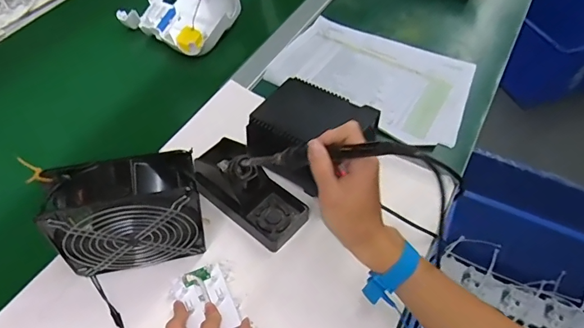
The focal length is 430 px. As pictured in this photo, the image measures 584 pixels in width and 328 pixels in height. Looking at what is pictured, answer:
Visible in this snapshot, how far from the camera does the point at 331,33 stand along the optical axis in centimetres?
79.5

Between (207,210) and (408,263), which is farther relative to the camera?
(207,210)

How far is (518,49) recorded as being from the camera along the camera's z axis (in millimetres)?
1689

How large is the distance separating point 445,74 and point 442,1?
0.235m

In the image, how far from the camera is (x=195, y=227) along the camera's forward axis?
0.454 metres

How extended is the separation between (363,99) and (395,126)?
0.075 metres

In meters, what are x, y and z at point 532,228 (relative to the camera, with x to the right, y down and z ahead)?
(0.421, 0.116, 0.787)

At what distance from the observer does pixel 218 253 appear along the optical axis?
20.68 inches

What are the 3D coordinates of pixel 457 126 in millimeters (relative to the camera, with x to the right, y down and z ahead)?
(247, -55, 669)

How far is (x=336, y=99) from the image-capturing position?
593 mm

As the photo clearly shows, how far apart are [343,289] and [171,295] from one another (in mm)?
199

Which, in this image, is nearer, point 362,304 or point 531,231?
point 362,304

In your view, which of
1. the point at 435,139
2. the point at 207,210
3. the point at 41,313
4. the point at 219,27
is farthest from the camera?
the point at 219,27

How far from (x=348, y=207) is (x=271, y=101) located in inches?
8.62

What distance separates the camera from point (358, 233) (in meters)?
0.431

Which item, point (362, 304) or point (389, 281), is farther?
point (362, 304)

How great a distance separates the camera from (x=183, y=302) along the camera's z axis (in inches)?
18.59

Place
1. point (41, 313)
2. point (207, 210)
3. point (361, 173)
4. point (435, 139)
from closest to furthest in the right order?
point (361, 173) → point (41, 313) → point (207, 210) → point (435, 139)

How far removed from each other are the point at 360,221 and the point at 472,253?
0.569 metres

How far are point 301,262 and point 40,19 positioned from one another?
671 mm

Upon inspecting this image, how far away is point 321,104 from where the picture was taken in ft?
1.921

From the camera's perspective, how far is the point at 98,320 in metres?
0.459

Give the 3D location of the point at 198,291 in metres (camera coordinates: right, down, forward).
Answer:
(-0.107, 0.146, 0.482)
